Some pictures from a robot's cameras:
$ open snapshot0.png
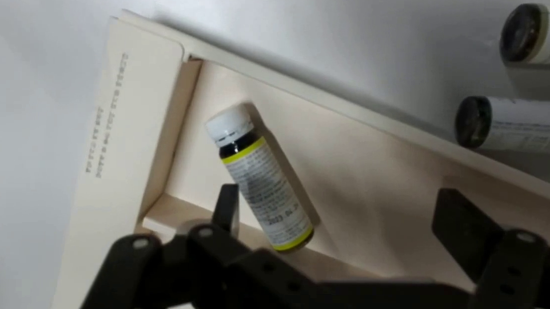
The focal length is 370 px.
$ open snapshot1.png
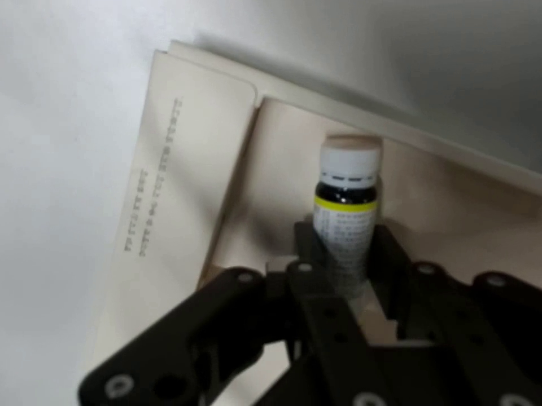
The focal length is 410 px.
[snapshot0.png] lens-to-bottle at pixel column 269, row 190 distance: 176 mm
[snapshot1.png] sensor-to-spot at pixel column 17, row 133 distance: 172 mm
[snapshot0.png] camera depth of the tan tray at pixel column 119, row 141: 170 mm
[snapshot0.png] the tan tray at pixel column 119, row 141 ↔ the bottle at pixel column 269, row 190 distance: 74 mm
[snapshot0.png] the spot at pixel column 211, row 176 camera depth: 200 mm
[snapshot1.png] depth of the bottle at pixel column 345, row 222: 147 mm
